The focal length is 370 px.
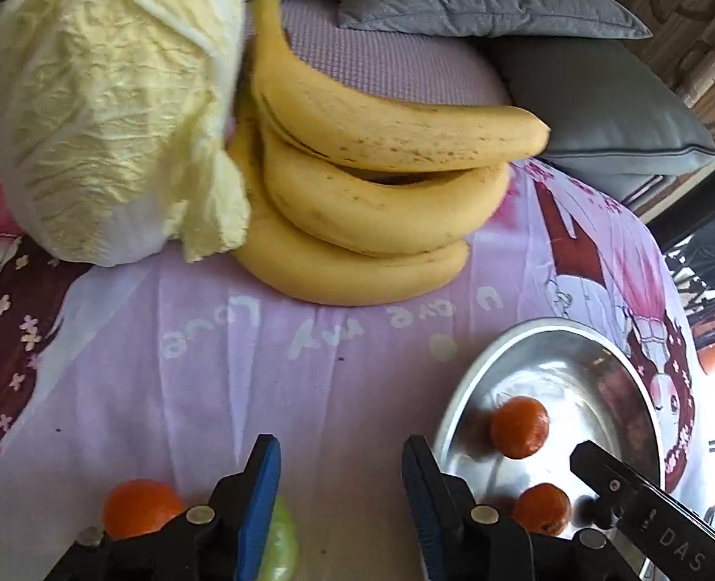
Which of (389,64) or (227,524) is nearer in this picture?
(227,524)

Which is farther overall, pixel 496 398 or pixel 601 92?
pixel 601 92

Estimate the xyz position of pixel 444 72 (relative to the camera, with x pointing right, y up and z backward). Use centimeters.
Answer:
(10.4, 26.3, -38.2)

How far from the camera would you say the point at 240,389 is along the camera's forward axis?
17.0cm

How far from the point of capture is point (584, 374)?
0.771 feet

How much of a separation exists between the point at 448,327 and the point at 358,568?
0.147 metres

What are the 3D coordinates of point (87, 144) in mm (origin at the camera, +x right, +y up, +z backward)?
(-81, 49, -86)

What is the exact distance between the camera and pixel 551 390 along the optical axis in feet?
0.751

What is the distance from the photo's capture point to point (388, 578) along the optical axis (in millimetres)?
146

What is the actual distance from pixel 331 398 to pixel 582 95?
0.441m

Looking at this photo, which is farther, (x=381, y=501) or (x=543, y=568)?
(x=381, y=501)

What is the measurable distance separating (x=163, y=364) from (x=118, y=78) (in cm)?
13.4

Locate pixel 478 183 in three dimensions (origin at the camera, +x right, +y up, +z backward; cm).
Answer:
(7.0, 6.3, -20.3)

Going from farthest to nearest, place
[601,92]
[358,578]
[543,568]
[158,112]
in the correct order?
[601,92]
[358,578]
[158,112]
[543,568]

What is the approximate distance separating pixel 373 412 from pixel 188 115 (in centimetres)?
16.0

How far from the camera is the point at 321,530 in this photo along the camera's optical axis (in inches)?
5.91

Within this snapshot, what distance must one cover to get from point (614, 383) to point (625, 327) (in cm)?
9.2

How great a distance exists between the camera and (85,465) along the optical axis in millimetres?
129

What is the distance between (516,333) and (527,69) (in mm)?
395

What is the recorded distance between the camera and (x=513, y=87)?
0.406m

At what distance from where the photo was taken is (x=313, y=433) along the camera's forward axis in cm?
17.2

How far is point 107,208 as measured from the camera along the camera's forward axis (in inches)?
4.44

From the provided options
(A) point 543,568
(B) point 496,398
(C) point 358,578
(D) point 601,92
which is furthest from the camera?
(D) point 601,92
